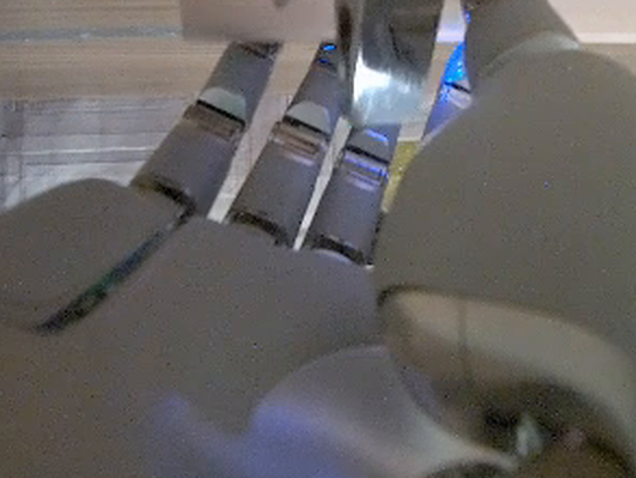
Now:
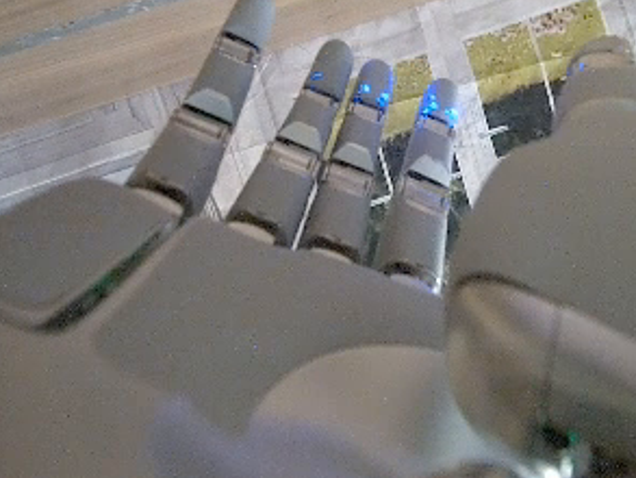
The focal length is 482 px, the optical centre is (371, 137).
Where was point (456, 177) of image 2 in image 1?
hidden
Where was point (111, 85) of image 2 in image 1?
[199, 83]
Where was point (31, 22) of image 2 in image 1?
[159, 17]
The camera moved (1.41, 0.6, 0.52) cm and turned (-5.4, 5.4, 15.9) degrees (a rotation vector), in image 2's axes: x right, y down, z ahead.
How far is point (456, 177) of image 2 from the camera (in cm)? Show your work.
Same point in image 1: hidden, so can't triangulate
Estimated depth ≈ 52.2 cm
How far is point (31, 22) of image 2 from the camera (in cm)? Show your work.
Same point in image 1: (159, 17)
Lens distortion: small, but non-square pixels can throw off triangulation
Estimated depth ≈ 23.5 cm
